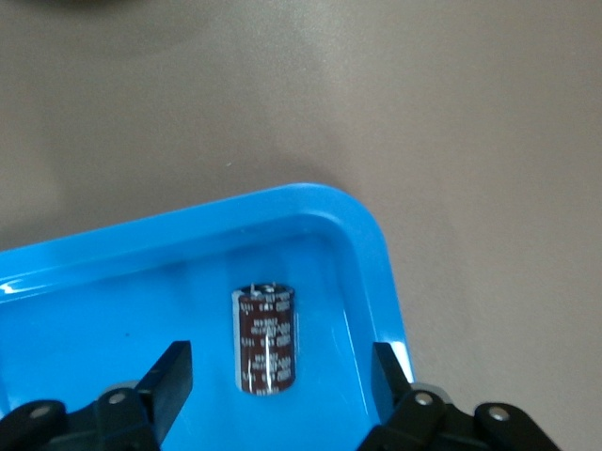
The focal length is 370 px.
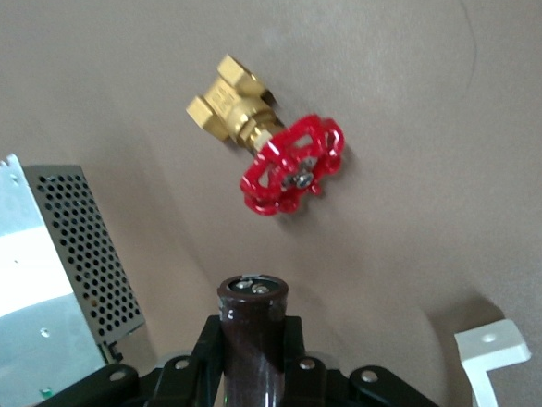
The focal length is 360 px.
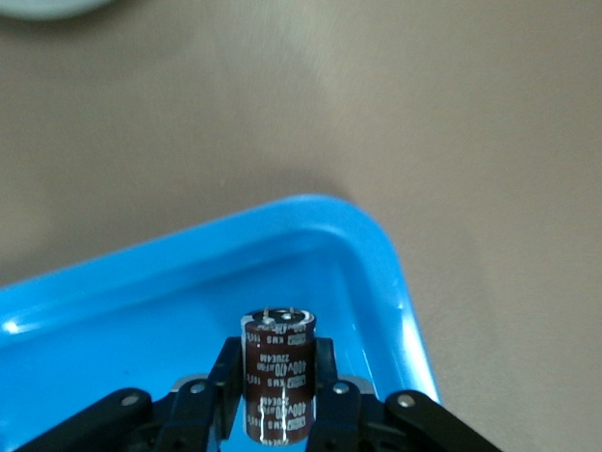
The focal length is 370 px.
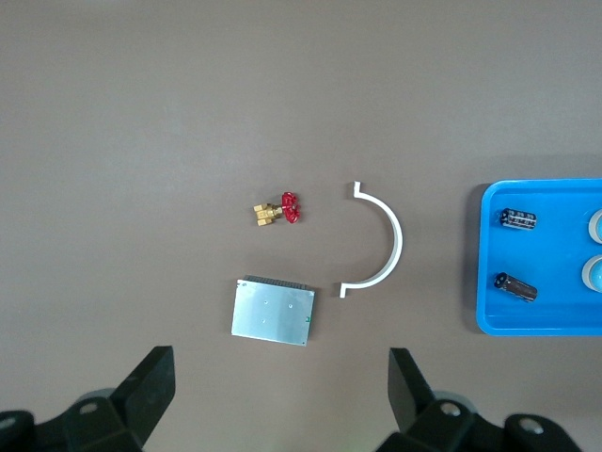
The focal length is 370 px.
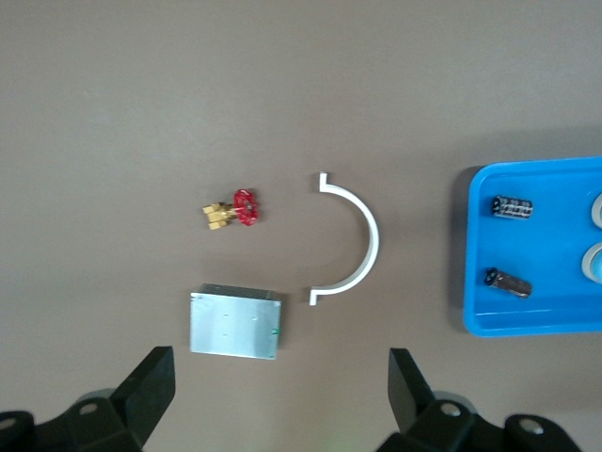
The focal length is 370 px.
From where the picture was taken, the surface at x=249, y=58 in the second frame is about 7 inches away.
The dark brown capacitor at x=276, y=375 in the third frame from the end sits 5 inches from the camera.
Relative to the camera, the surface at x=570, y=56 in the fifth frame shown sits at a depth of 19 inches.
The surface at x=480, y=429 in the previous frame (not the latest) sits 4 inches from the camera.
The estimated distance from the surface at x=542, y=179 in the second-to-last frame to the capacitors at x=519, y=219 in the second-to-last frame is 3 inches.
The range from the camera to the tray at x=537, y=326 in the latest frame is 21 inches.
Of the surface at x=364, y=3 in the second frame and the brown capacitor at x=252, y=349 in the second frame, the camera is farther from the surface at x=364, y=3 in the second frame.
